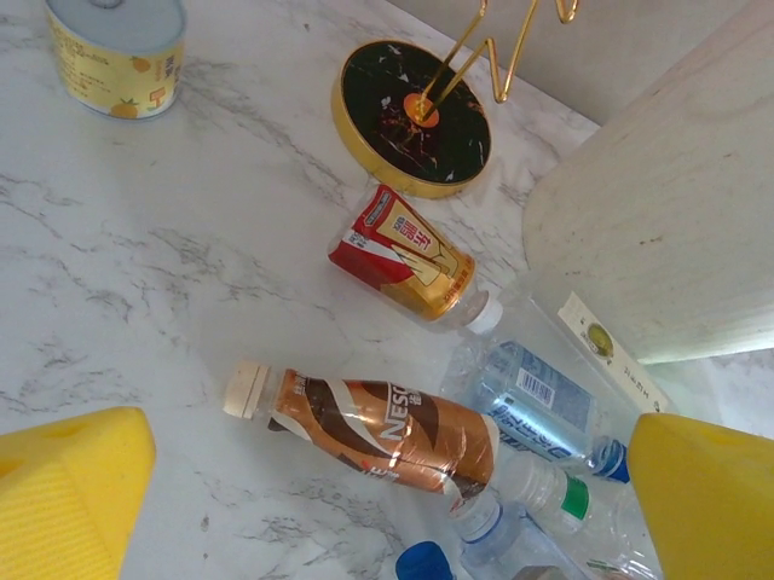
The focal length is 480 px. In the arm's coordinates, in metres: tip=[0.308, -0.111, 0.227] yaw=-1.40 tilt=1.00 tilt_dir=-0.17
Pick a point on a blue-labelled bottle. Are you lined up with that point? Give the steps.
Blue-labelled bottle: pixel (538, 405)
Going straight down, the gripper lands at: (216, 465)
Offset right in the image ≈ 0.192 m
Offset up in the image ≈ 0.044 m
Image right, in the arm's axes = (cos(yaw), sin(yaw)) = (cos(-1.40), sin(-1.40)) = (0.170, -0.985)
Image up, in the arm's axes = (-sin(yaw), cos(yaw)) = (0.985, 0.170)
Move = offset right * image right + offset up * image up = 0.192 * (0.170, -0.985) + 0.044 * (0.985, 0.170) = (0.076, -0.182) m
Goal = tip + move = (0.308, -0.111) + (0.076, -0.182) = (0.384, -0.293) m
Length of the move = sqrt(0.076^2 + (-0.182)^2) = 0.197 m
Lined up (within 0.02 m)? 0.197 >= 0.02, so no
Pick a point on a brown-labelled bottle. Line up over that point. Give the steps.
Brown-labelled bottle: pixel (387, 429)
Going straight down, the gripper lands at: (216, 465)
Offset right in the image ≈ 0.081 m
Offset up in the image ≈ 0.022 m
Image right, in the arm's axes = (cos(yaw), sin(yaw)) = (cos(-1.40), sin(-1.40)) = (0.170, -0.985)
Image up, in the arm's axes = (-sin(yaw), cos(yaw)) = (0.985, 0.170)
Move = offset right * image right + offset up * image up = 0.081 * (0.170, -0.985) + 0.022 * (0.985, 0.170) = (0.035, -0.076) m
Goal = tip + move = (0.308, -0.111) + (0.035, -0.076) = (0.343, -0.187) m
Length of the move = sqrt(0.035^2 + (-0.076)^2) = 0.084 m
Already lined up (within 0.02 m)? 0.084 >= 0.02, so no
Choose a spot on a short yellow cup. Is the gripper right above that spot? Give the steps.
Short yellow cup: pixel (115, 48)
Going straight down, the gripper lands at: (216, 465)
Offset right in the image ≈ -0.098 m
Offset up in the image ≈ 0.218 m
Image right, in the arm's axes = (cos(yaw), sin(yaw)) = (cos(-1.40), sin(-1.40)) = (0.170, -0.985)
Image up, in the arm's axes = (-sin(yaw), cos(yaw)) = (0.985, 0.170)
Move = offset right * image right + offset up * image up = -0.098 * (0.170, -0.985) + 0.218 * (0.985, 0.170) = (0.198, 0.134) m
Goal = tip + move = (0.308, -0.111) + (0.198, 0.134) = (0.506, 0.023) m
Length of the move = sqrt(0.198^2 + 0.134^2) = 0.239 m
Lined up (within 0.02 m)? 0.239 >= 0.02, so no
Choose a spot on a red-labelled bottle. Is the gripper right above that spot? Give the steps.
Red-labelled bottle: pixel (405, 254)
Going straight down, the gripper lands at: (216, 465)
Offset right in the image ≈ 0.092 m
Offset up in the image ≈ 0.134 m
Image right, in the arm's axes = (cos(yaw), sin(yaw)) = (cos(-1.40), sin(-1.40)) = (0.170, -0.985)
Image up, in the arm's axes = (-sin(yaw), cos(yaw)) = (0.985, 0.170)
Move = offset right * image right + offset up * image up = 0.092 * (0.170, -0.985) + 0.134 * (0.985, 0.170) = (0.148, -0.068) m
Goal = tip + move = (0.308, -0.111) + (0.148, -0.068) = (0.456, -0.179) m
Length of the move = sqrt(0.148^2 + (-0.068)^2) = 0.163 m
Lined up (within 0.02 m)? 0.163 >= 0.02, so no
